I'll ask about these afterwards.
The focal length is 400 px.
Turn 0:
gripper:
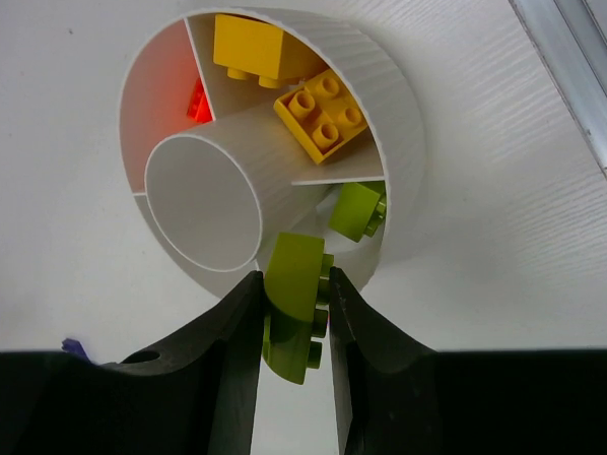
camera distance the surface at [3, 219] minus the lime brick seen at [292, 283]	387 millimetres
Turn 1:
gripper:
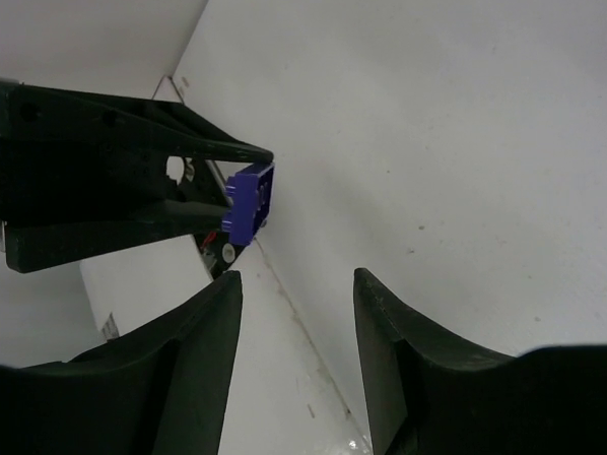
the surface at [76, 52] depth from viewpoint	631 millimetres
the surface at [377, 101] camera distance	433 millimetres
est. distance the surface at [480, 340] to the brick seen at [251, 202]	284 millimetres
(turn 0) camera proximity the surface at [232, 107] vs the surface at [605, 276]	the surface at [232, 107]
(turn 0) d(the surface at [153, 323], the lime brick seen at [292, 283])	374 millimetres
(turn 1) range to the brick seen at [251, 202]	176 millimetres
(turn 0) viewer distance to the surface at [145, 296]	444 millimetres
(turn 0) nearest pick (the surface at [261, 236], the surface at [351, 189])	the surface at [261, 236]
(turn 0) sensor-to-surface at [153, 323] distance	461 millimetres
